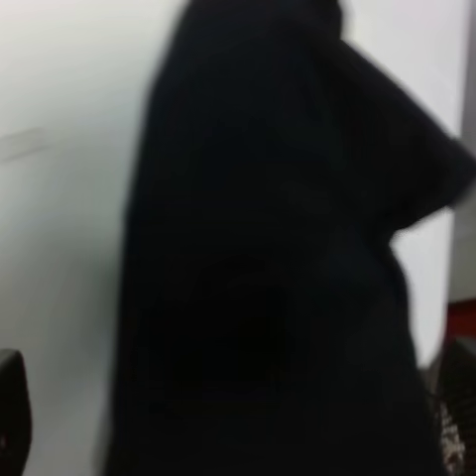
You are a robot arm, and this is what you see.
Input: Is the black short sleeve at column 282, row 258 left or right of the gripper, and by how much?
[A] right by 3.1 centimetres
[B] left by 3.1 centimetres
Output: [A]
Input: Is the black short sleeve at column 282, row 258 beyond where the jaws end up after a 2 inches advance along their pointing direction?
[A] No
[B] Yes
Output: [B]
